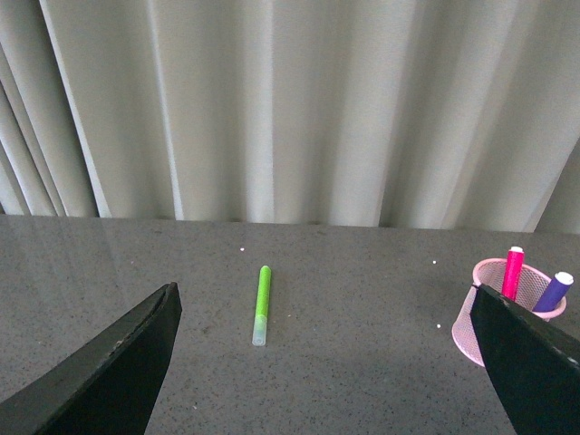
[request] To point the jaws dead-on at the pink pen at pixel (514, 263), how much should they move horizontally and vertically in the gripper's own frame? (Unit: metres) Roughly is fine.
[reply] 0.21 m to the right / 0.14 m down.
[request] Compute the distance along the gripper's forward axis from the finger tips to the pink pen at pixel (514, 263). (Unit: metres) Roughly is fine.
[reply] 0.21 m.
